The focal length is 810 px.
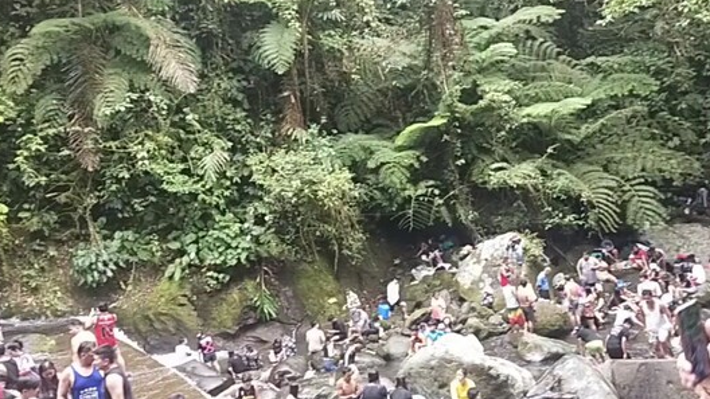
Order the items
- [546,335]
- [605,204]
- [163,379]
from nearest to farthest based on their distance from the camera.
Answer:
[163,379]
[546,335]
[605,204]

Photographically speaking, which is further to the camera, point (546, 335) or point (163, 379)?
point (546, 335)

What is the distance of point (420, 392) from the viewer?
10.1 meters

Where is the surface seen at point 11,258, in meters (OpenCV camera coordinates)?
(-5.44, 0.94, 12.84)

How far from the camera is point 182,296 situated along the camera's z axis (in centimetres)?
1300

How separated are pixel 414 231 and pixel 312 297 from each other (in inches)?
140

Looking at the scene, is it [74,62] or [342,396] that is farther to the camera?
[74,62]

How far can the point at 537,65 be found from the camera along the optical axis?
17.5m

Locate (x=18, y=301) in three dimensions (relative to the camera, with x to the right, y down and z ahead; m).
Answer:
(-5.14, 1.56, 12.40)

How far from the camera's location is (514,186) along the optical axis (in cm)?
1541

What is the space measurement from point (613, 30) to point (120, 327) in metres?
13.9

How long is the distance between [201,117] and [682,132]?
35.9 ft

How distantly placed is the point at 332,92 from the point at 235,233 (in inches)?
166

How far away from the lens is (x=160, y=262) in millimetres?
13434

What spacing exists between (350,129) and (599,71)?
19.8 ft

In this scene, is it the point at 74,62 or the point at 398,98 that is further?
the point at 398,98

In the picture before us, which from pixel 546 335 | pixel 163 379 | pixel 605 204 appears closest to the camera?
pixel 163 379

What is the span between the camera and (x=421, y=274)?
1502 centimetres

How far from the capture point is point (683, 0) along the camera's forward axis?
14.2 metres

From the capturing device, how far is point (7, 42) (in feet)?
46.7

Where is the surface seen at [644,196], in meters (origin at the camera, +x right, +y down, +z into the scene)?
(5.57, -0.05, 15.56)

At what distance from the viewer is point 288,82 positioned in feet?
51.1

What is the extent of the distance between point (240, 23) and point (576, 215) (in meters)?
7.71
